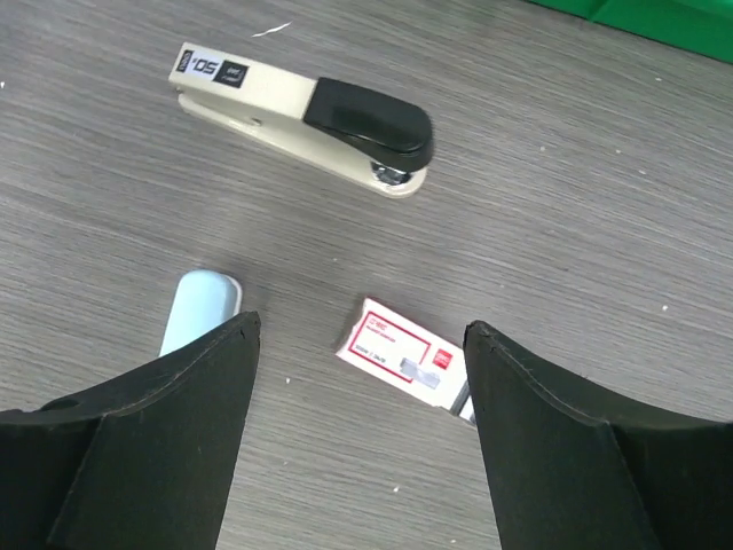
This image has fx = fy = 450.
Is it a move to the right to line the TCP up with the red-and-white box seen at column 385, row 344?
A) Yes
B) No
A
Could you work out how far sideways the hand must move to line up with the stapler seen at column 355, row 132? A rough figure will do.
4 millimeters to the left
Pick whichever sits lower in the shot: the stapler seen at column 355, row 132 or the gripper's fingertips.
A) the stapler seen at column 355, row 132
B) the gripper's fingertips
B
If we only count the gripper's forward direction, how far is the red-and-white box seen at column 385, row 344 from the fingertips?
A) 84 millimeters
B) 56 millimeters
B
